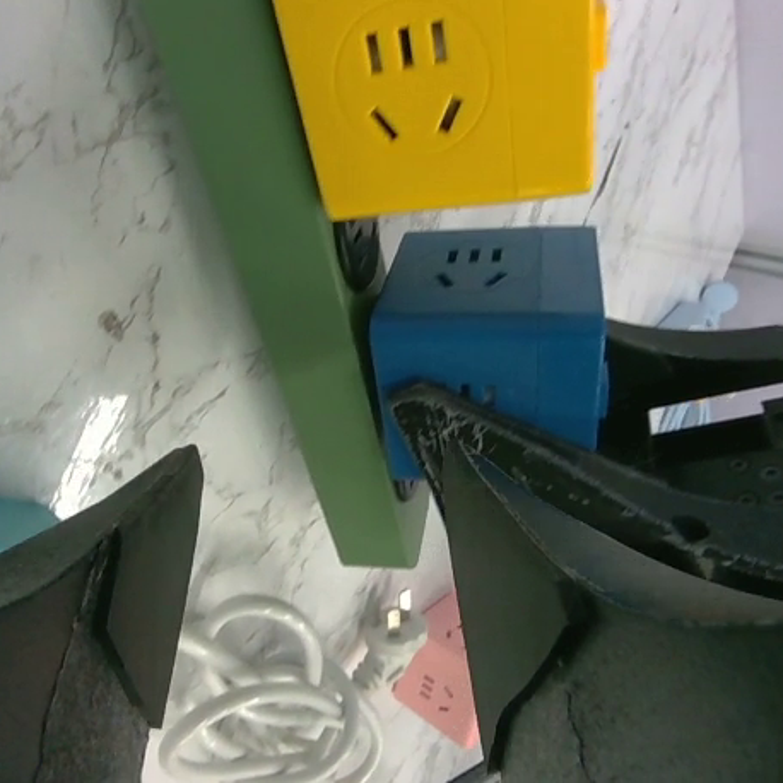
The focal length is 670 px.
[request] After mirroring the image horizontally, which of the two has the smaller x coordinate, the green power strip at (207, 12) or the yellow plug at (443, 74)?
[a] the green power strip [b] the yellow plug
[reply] [b] the yellow plug
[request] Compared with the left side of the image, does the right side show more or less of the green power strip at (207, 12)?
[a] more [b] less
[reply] [b] less
